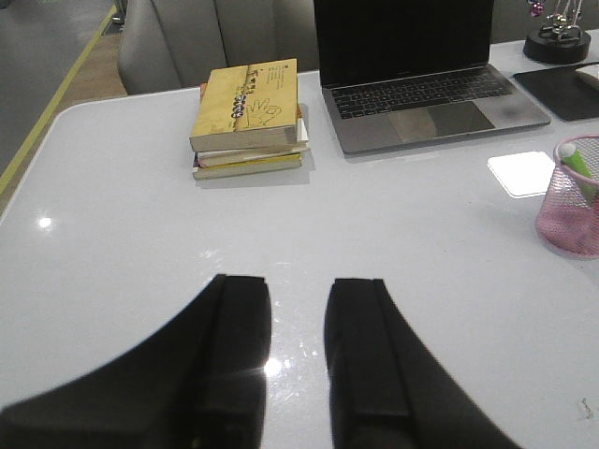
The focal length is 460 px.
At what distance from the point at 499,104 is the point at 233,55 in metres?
0.657

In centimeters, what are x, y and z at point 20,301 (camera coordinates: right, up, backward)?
(-30.6, -10.7, -50.5)

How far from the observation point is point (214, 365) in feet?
0.268

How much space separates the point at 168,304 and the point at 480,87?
0.589 meters

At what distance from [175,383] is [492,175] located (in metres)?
0.592

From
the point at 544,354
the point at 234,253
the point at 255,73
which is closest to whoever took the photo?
the point at 544,354

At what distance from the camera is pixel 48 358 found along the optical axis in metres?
0.447

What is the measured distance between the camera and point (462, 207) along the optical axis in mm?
555

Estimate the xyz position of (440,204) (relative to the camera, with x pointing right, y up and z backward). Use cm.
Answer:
(17.1, -0.1, -56.2)

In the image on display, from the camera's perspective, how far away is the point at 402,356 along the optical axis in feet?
0.277

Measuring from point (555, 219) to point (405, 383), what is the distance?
1.554ft

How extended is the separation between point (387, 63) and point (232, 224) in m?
0.424

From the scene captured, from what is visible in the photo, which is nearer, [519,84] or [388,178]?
[388,178]

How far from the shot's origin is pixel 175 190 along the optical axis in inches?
24.93

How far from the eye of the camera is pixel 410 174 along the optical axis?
2.008 ft

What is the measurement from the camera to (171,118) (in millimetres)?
790

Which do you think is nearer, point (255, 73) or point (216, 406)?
point (216, 406)

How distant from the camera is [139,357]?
0.251 ft

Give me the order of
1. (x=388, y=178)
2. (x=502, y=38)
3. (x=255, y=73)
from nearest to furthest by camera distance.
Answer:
(x=388, y=178) < (x=255, y=73) < (x=502, y=38)

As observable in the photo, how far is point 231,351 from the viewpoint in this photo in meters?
0.085

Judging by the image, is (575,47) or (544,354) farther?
(575,47)

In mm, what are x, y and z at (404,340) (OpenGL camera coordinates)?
(20, -27, -90)

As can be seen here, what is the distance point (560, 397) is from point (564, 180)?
0.198 m
